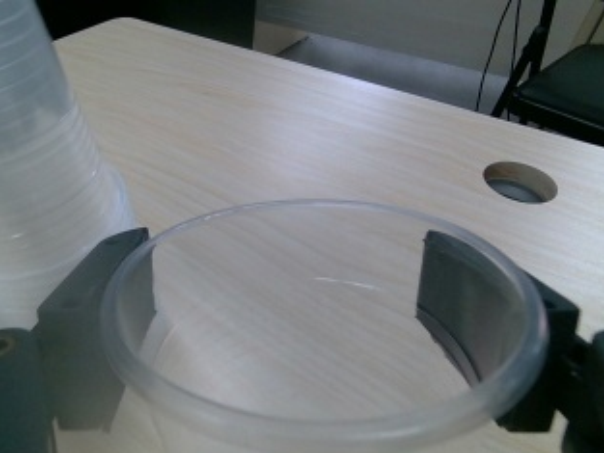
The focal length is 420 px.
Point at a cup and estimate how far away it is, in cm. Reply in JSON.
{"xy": [292, 280], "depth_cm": 16.0}
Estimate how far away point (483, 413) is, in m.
0.060
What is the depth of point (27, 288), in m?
0.146
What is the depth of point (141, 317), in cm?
9.2
